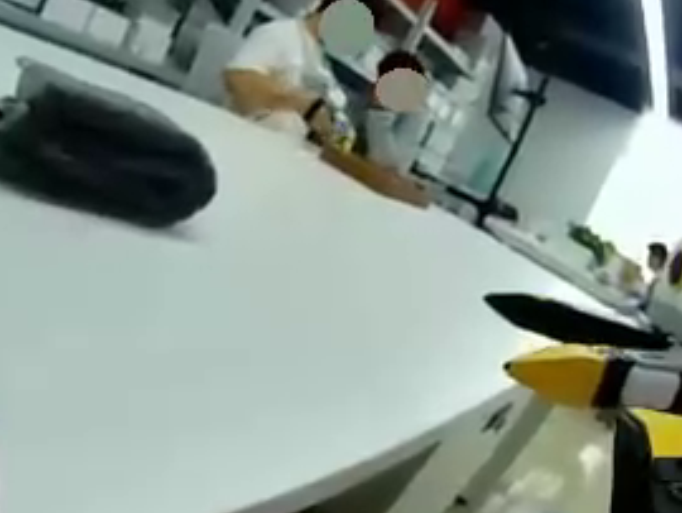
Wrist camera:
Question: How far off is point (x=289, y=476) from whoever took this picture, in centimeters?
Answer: Around 22.2 centimeters

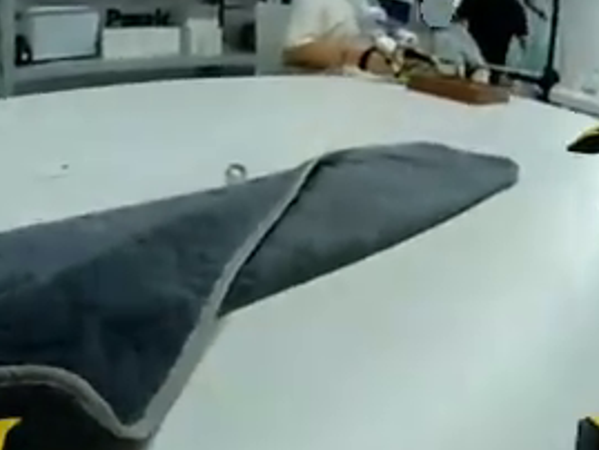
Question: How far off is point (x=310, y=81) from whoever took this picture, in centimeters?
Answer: Around 139.5 centimeters

